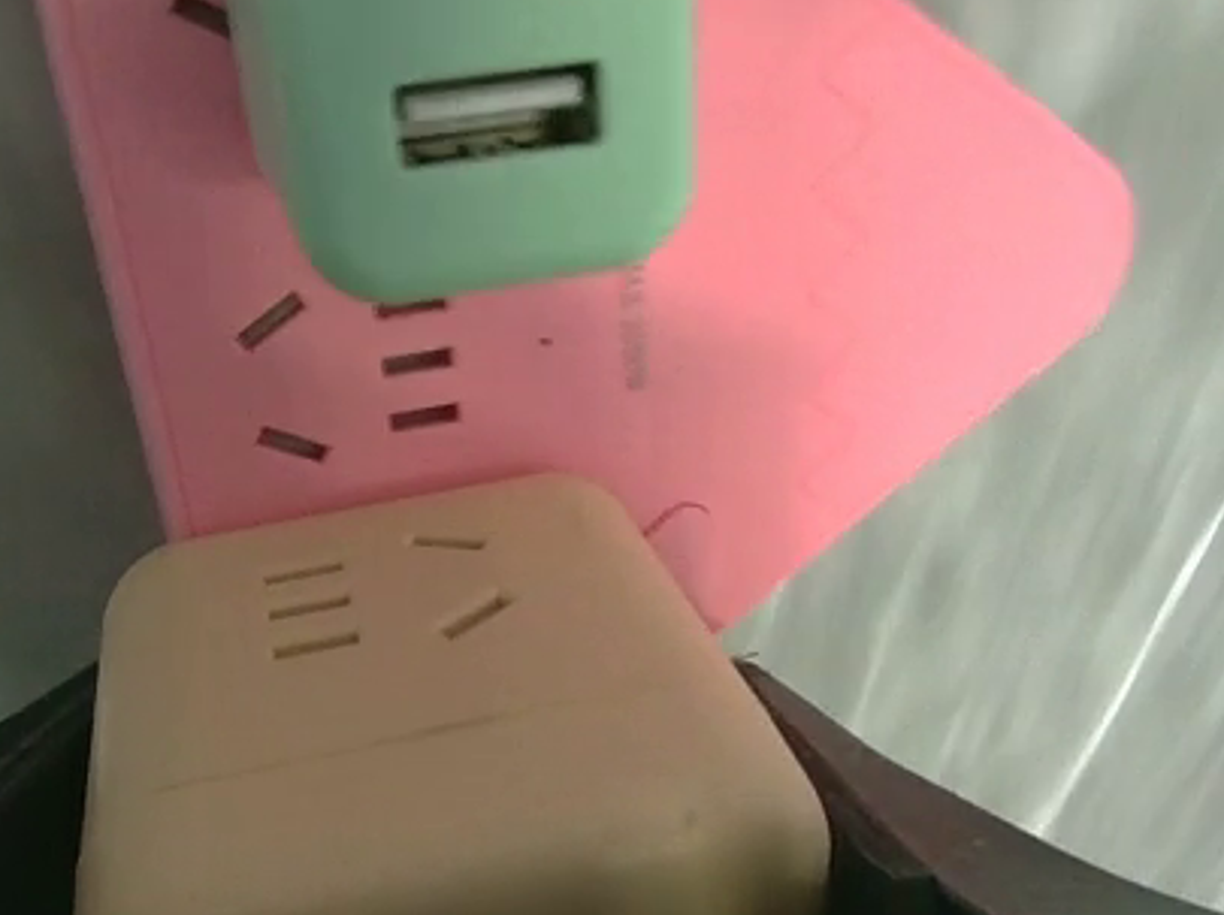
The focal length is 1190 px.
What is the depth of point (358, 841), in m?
0.085
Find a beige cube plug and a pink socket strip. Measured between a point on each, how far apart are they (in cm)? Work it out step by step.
Beige cube plug: pixel (445, 865), depth ≈ 8.3 cm
Pink socket strip: pixel (868, 258), depth ≈ 12.7 cm
Difference across the image ≈ 6.9 cm
Depth difference = 12.7 - 8.3 = 4.4 cm
Total distance = √(difference across the image² + depth difference²) = √(6.9² + 4.4²) = 8.2 cm
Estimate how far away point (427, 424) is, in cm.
12.6
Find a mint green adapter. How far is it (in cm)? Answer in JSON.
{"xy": [445, 22], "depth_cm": 8.1}
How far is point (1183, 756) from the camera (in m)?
0.314
